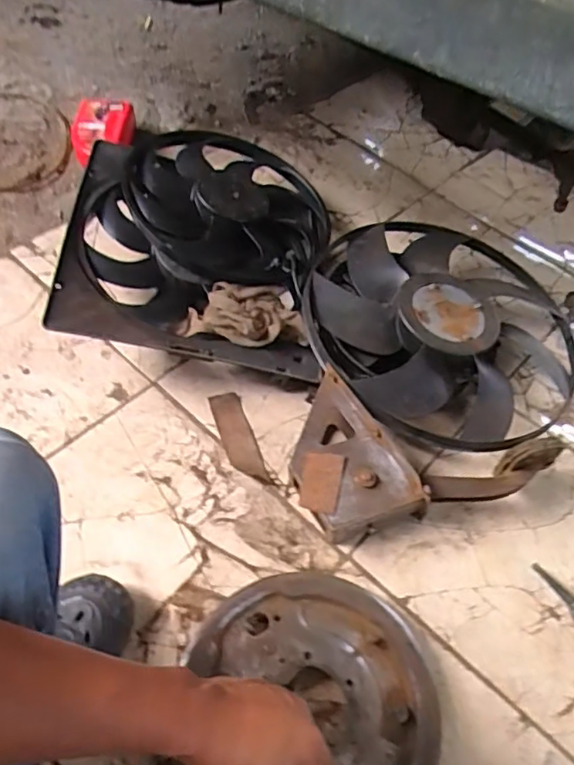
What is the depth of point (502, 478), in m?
0.80
